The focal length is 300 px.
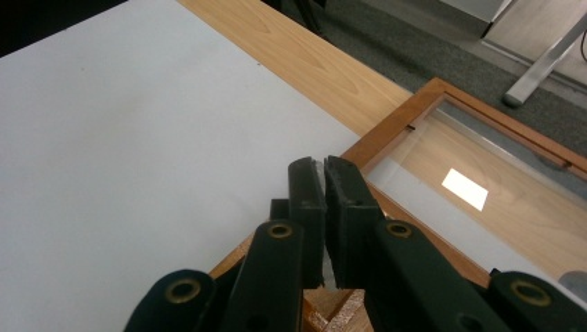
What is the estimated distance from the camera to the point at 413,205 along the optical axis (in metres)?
0.24

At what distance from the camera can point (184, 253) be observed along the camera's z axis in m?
0.22

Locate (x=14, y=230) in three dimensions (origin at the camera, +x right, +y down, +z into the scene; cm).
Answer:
(-21.0, 4.9, 22.6)

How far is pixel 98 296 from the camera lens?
204mm

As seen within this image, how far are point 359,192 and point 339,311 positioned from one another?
0.312 ft

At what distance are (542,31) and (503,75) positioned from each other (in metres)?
0.36

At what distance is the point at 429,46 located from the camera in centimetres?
130.4

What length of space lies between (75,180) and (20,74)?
6.14 inches

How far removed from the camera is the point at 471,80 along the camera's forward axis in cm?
120.9

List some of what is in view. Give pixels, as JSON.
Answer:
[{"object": "framed glass panel", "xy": [443, 208]}]

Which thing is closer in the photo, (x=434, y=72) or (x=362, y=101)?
(x=362, y=101)

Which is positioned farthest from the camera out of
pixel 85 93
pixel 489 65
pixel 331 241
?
pixel 489 65

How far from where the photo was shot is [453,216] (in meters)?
0.24

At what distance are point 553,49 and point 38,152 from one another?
1680mm

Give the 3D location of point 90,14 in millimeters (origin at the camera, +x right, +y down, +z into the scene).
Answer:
(-255, -191, 376)

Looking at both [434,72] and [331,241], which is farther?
[434,72]

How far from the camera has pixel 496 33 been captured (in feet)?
4.36

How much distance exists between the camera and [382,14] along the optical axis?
1.41m
